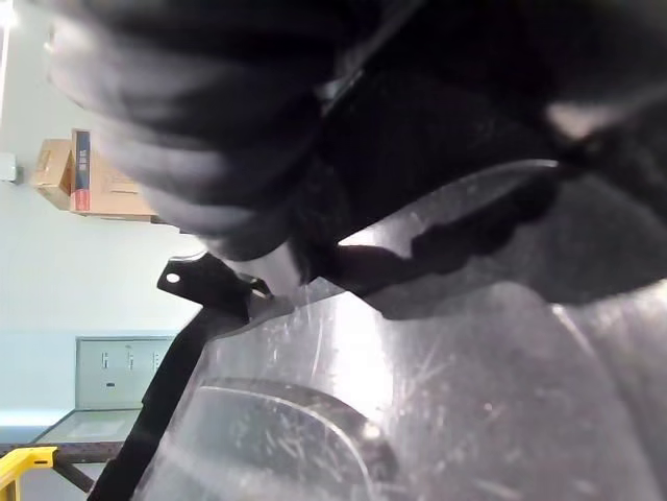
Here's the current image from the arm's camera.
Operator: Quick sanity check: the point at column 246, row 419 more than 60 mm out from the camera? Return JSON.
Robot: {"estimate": true}
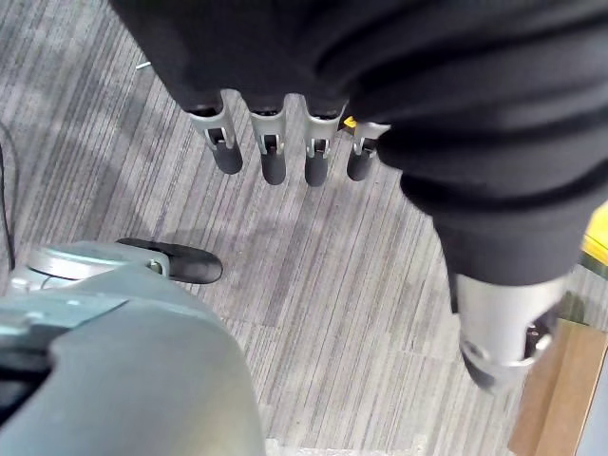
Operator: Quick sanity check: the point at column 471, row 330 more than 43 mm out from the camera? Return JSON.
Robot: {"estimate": true}
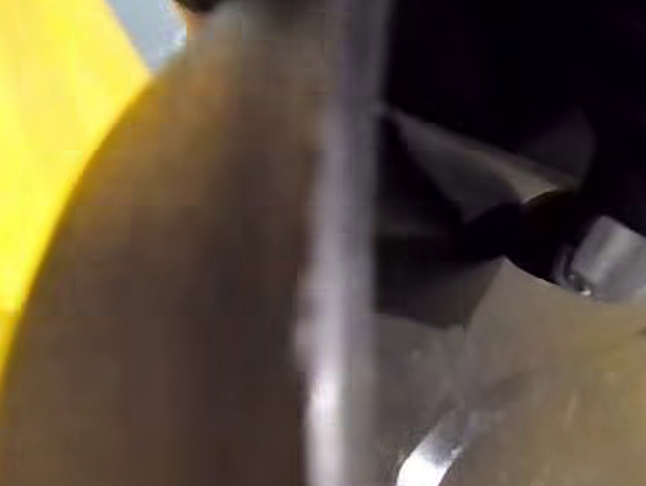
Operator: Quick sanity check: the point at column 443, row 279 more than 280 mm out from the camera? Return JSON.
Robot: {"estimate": false}
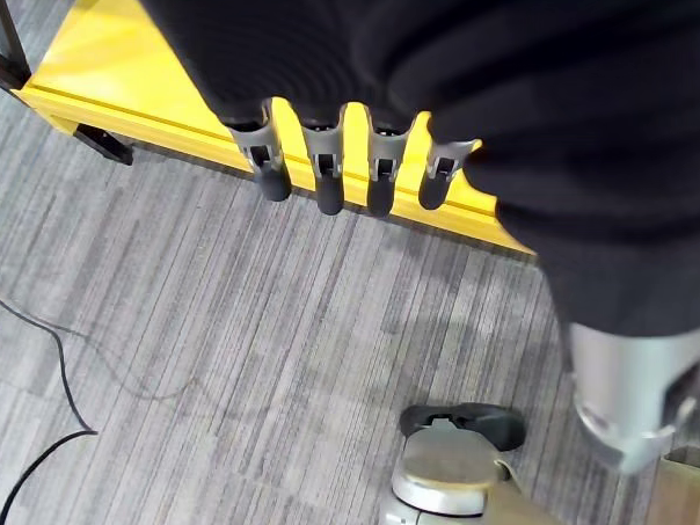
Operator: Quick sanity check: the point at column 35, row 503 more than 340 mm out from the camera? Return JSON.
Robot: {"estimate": true}
